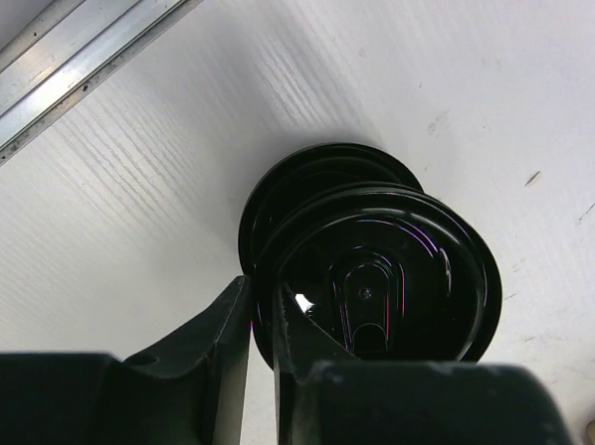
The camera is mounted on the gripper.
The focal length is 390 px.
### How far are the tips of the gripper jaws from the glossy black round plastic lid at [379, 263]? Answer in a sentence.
From the fingertips, the distance to the glossy black round plastic lid at [379, 263] comes to 45 millimetres.

